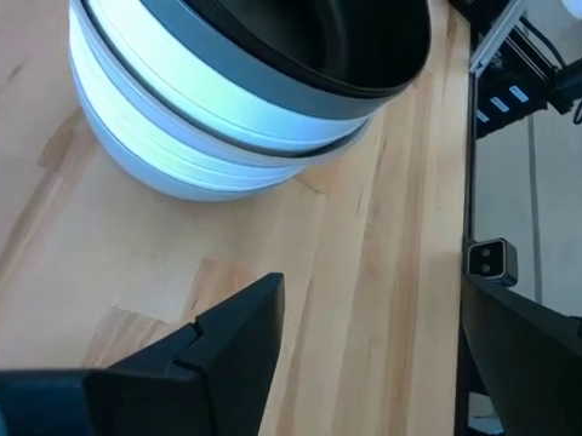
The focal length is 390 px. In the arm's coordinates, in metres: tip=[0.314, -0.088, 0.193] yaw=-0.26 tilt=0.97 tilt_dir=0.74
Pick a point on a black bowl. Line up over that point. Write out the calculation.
Black bowl: at (335, 35)
Going straight down, the gripper lands at: (168, 351)
Offset right in the picture ≈ 0.054 m
Offset up in the picture ≈ 0.222 m
Picture right, in the arm's axes = (cos(yaw), sin(yaw)) = (cos(-0.26), sin(-0.26)) = (0.966, -0.257)
Picture up, in the arm's axes = (-sin(yaw), cos(yaw)) = (0.257, 0.966)
Move = offset right × picture right + offset up × picture up = 0.054 × (0.966, -0.257) + 0.222 × (0.257, 0.966) = (0.109, 0.201) m
Target = tip + move = (0.314, -0.088) + (0.109, 0.201) = (0.423, 0.113) m
Distance to move = √(0.109² + 0.201²) = 0.229 m
Lined up to begin with (within 0.02 m)? 0.229 ≥ 0.02, so no
